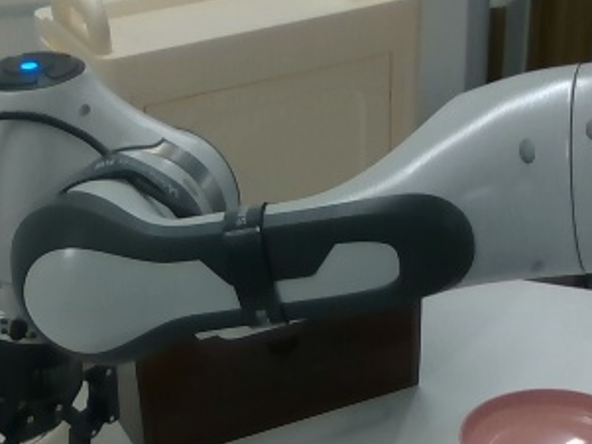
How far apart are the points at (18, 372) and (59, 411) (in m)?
0.07
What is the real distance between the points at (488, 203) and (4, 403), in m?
0.39
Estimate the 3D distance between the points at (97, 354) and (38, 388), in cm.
16.7
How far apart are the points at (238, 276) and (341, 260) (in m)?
0.06
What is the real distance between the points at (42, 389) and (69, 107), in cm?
21.1
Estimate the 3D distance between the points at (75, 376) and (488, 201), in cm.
35.1
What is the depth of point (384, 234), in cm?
60.6
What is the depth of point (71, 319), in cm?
66.0
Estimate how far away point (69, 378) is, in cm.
84.8
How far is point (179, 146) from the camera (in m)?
0.73
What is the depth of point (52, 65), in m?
0.73
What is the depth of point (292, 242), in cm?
61.8
